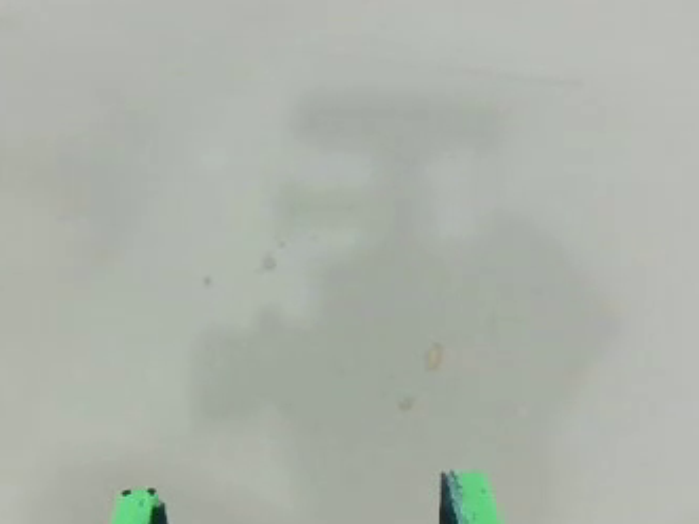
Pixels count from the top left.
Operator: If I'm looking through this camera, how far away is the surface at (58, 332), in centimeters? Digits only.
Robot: 30.6
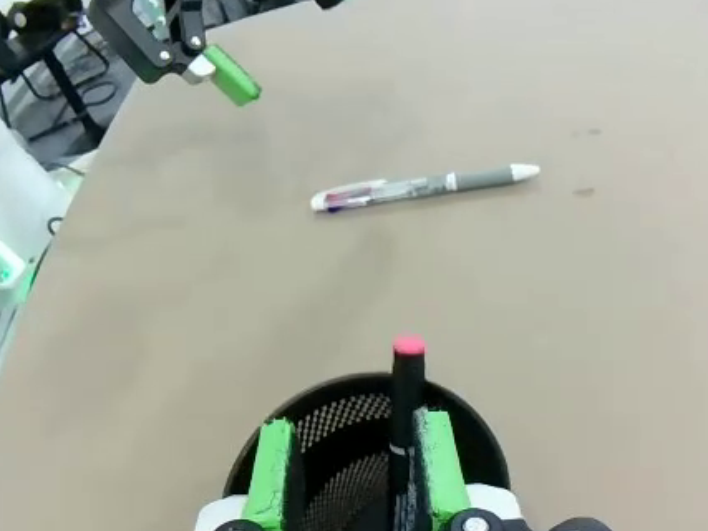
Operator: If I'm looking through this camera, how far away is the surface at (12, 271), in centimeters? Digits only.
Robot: 64.5
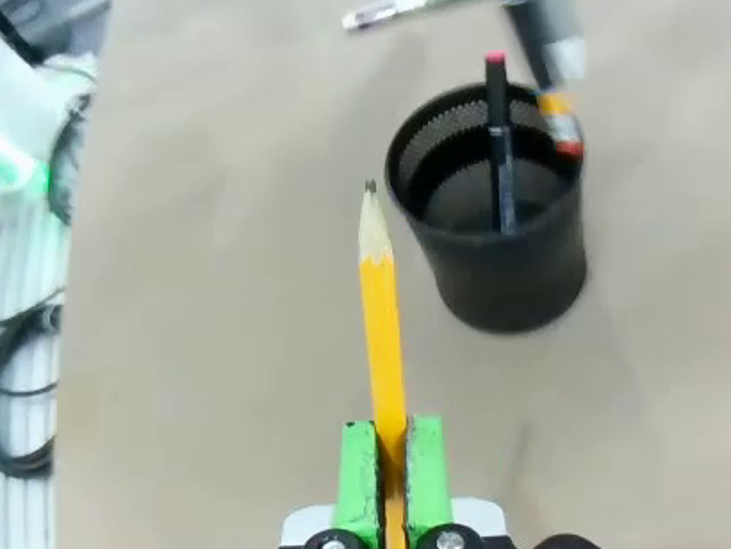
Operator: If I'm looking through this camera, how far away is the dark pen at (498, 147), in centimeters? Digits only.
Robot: 26.7
